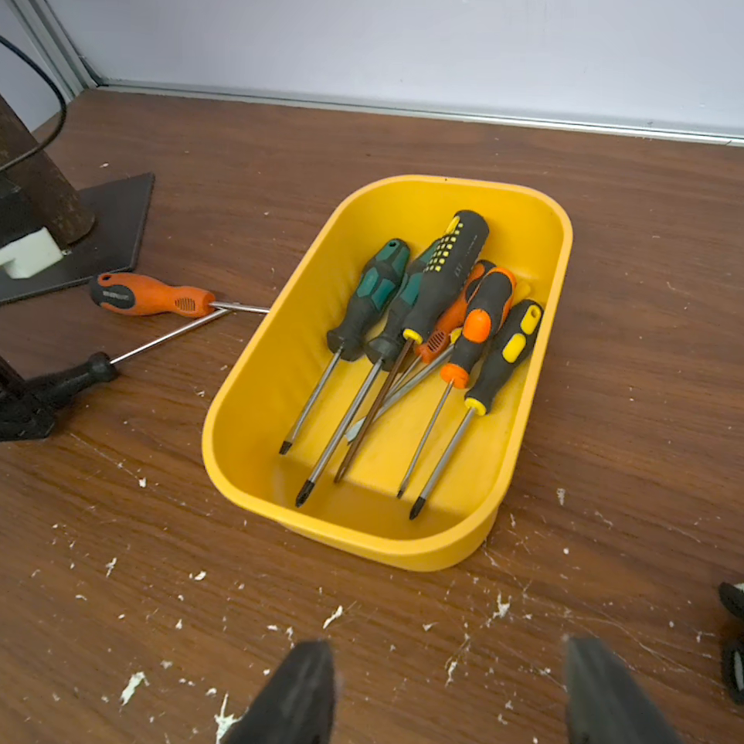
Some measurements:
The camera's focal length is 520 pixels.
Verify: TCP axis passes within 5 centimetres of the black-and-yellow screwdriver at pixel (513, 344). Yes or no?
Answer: No.
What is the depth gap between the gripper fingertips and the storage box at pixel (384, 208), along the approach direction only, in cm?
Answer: 33.7
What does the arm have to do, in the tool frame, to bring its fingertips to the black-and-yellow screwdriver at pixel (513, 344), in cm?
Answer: 4.9 right; 4.7 down; 25.1 forward
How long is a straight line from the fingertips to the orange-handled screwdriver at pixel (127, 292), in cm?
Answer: 41.8
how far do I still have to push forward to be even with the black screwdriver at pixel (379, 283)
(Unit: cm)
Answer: 30.2
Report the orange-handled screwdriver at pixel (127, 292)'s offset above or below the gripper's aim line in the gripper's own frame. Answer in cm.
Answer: 4.2 down
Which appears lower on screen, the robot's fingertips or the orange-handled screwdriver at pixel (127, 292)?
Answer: The robot's fingertips.
